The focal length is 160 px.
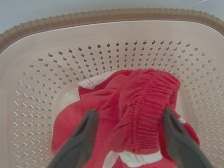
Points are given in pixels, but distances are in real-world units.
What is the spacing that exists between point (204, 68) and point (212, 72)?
0.45 inches

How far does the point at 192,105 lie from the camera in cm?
20.8

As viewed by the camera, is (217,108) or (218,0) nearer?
(217,108)

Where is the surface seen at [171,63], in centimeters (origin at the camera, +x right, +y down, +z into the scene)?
(8.8, -3.0, 22.8)

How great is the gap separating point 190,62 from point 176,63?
0.02 m

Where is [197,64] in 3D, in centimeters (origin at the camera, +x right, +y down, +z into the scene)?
(11.0, -2.5, 19.3)

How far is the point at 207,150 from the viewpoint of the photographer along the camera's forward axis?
177mm

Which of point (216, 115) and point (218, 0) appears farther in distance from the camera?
point (218, 0)

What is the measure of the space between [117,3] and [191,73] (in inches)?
5.45

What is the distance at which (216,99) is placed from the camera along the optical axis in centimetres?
17.1

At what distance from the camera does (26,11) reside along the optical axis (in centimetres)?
22.3

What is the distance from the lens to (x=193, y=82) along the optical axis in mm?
204

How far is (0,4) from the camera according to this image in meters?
0.21

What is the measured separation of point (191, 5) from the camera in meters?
0.24

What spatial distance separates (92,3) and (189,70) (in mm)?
156

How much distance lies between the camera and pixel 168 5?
235 millimetres

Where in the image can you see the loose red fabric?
[135,101]
